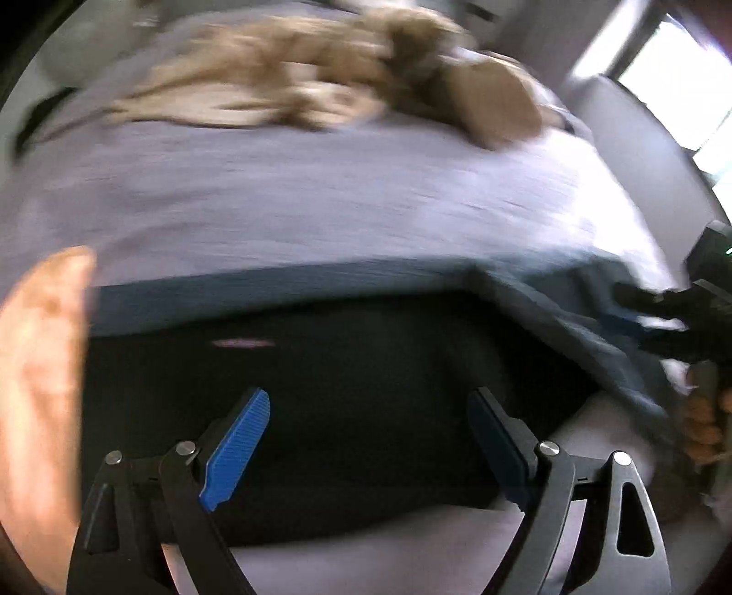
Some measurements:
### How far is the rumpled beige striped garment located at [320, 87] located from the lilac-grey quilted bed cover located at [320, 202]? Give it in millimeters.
198 mm

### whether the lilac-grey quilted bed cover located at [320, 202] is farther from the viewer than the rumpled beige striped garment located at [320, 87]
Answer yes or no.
no

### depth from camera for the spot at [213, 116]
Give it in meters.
0.271 m

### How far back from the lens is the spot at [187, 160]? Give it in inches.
9.1 in

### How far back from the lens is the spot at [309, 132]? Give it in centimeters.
29.0 cm

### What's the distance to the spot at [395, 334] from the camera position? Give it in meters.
0.198 m

